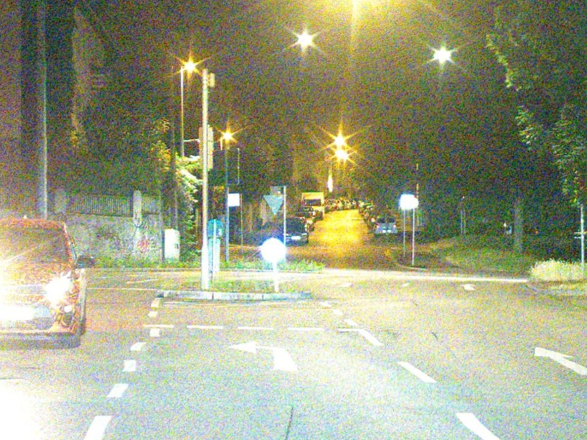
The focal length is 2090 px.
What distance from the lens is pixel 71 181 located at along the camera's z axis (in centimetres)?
7089

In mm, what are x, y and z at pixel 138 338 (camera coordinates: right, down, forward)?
(-1933, 1473, 26076)

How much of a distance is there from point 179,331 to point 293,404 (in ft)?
33.0

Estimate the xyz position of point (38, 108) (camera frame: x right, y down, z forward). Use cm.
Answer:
(-895, -390, 7369)

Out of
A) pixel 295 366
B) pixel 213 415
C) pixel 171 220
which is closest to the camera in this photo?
pixel 213 415

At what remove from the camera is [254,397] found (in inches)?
709

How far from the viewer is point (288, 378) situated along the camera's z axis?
20.1 m

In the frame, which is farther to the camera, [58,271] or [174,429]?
[58,271]

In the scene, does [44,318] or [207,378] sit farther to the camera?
[44,318]

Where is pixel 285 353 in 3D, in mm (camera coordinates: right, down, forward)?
(-96, 1511, 23816)

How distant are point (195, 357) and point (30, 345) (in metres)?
2.63

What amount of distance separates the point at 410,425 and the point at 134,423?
211 centimetres

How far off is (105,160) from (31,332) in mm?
48211

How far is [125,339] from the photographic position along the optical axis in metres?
26.0

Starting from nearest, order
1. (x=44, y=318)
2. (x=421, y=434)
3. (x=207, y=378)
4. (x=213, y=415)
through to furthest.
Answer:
(x=421, y=434)
(x=213, y=415)
(x=207, y=378)
(x=44, y=318)

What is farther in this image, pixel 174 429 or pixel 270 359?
pixel 270 359

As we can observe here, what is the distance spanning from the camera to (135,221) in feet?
237

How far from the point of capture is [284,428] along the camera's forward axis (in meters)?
15.4

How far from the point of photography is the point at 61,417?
53.2ft

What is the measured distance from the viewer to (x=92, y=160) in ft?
236

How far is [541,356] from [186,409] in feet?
27.3

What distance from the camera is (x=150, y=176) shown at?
2913 inches

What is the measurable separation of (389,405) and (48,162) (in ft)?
209
